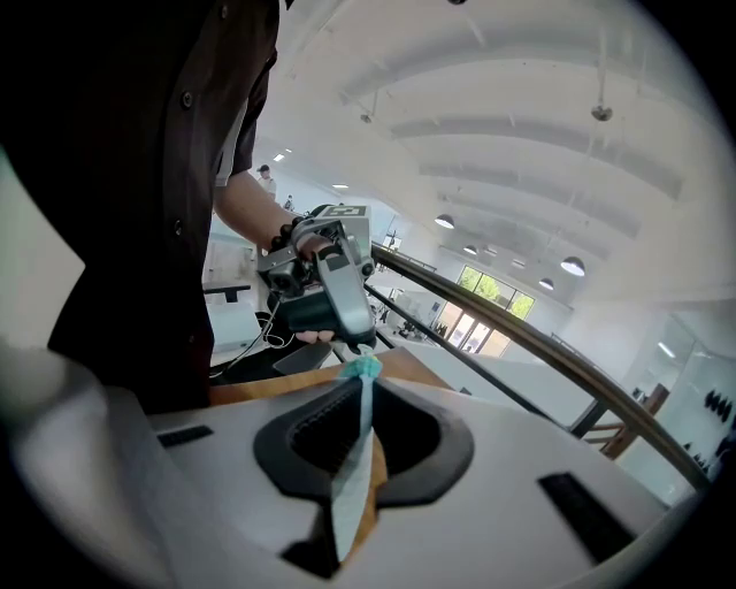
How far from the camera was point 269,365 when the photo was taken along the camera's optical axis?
2.075ft

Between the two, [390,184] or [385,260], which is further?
[390,184]

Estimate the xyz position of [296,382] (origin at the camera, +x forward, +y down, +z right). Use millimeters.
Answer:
(327, 198, -152)

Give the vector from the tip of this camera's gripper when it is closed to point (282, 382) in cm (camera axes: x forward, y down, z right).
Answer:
(20.6, 14.0, -17.0)

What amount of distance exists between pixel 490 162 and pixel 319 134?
157.43 inches

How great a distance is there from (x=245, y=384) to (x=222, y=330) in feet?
1.648

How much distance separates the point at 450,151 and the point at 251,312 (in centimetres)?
480.9

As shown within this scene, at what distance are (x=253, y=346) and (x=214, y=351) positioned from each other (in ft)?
0.552

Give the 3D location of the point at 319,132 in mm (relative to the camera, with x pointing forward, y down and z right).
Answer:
(3198, -3759, -1156)

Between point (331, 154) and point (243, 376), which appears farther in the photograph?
point (331, 154)

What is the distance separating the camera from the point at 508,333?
0.501 metres

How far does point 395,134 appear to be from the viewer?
3.257 metres

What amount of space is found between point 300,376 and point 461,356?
1.967 ft

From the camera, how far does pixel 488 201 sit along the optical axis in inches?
161.59

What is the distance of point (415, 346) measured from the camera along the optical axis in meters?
2.340

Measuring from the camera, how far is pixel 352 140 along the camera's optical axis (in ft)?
11.522

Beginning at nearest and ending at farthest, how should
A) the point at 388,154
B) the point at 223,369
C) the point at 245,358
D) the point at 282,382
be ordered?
1. the point at 282,382
2. the point at 223,369
3. the point at 245,358
4. the point at 388,154

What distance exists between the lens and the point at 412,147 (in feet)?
11.983

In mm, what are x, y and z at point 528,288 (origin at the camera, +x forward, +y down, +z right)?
(4670, -57, 5547)

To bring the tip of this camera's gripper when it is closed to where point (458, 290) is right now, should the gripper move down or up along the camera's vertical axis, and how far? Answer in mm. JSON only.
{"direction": "up", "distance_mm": 51}

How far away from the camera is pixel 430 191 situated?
529.5 cm

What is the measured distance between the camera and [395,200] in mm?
5169

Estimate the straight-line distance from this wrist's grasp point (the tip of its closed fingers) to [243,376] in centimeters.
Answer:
67.6

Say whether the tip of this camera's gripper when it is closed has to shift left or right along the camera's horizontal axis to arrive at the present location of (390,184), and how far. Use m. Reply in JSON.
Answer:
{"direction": "right", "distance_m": 0.707}

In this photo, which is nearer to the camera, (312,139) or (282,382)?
(282,382)

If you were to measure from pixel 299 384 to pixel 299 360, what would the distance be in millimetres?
181

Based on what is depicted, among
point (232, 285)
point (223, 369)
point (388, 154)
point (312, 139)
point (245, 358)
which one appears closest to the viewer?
point (223, 369)
